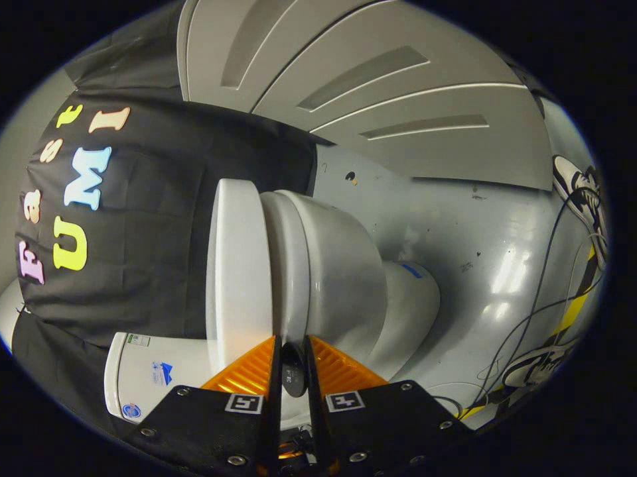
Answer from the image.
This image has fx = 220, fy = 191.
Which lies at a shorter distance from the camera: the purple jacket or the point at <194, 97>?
no purple jacket in this image
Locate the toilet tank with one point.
<149, 377>
